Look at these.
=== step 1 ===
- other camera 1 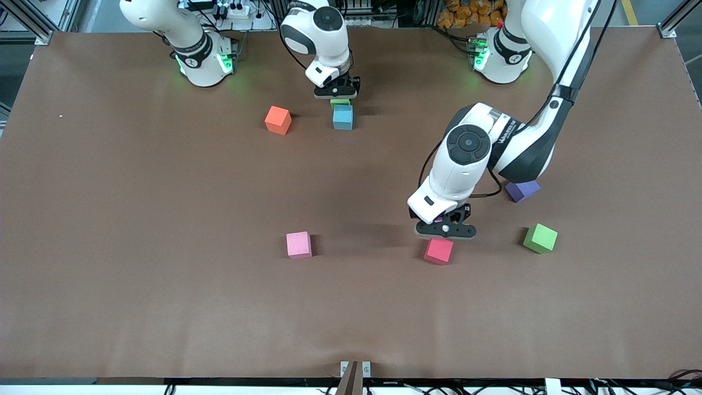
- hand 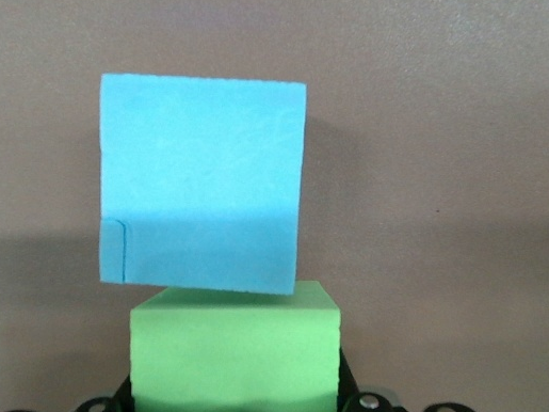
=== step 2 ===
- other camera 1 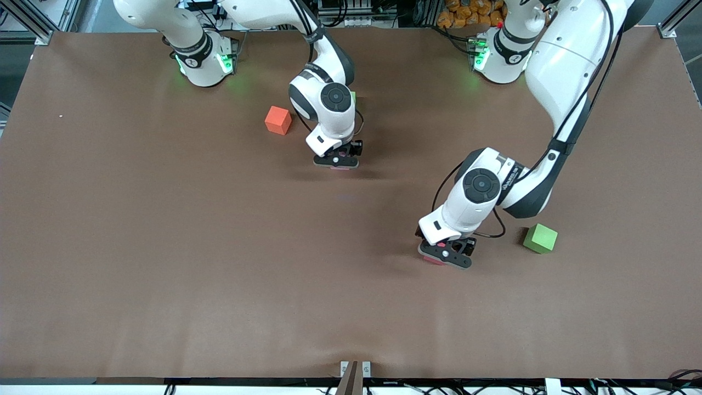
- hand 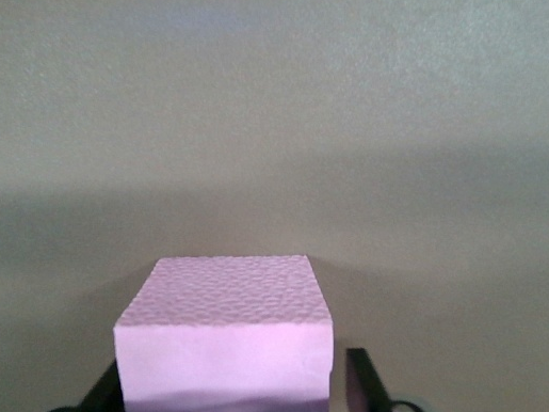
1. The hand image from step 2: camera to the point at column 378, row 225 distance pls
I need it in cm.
about 16.7 centimetres
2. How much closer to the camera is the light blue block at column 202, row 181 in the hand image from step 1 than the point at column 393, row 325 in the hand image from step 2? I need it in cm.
6.7 centimetres
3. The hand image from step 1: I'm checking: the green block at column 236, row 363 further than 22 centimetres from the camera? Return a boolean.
false
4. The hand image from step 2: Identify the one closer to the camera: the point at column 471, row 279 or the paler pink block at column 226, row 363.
the paler pink block at column 226, row 363
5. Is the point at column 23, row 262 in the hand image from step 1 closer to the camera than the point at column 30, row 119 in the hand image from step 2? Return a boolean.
false
